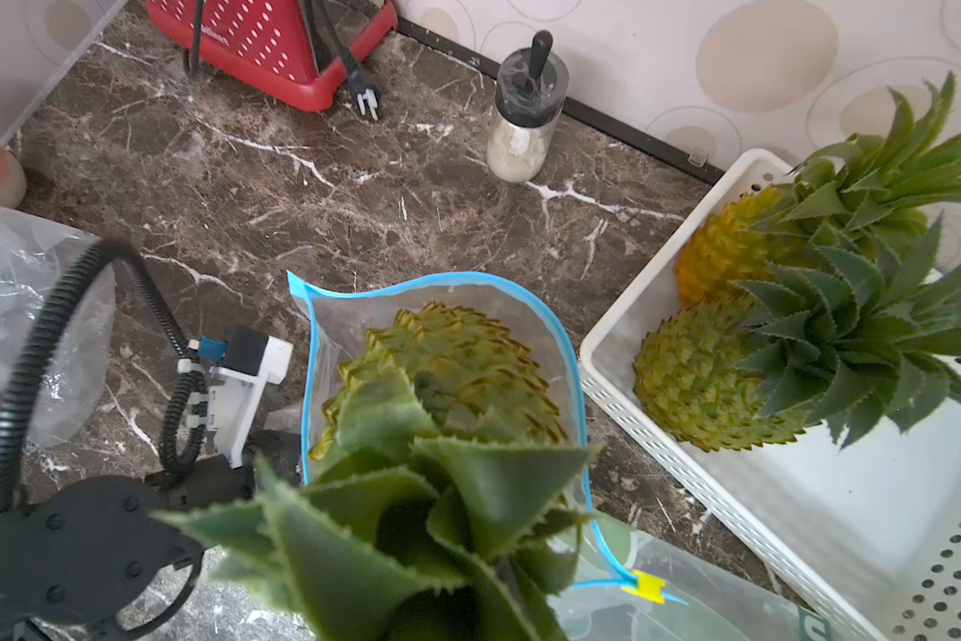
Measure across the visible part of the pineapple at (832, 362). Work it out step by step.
True size: about 12.5 cm
Edges: (820, 226), (839, 440)
Apparent size = sqrt((839 - 820)^2 + (440 - 226)^2) = 215 px
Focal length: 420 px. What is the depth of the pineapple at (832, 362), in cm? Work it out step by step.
Distance = focal length * true size / apparent size = 420 * 12.5 / 215 = 24.4 cm
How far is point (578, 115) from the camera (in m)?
0.506
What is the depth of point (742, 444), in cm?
31.7
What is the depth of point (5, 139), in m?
0.562
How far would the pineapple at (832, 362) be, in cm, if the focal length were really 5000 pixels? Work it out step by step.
Distance = focal length * true size / apparent size = 5000 * 12.5 / 215 = 290.7 cm
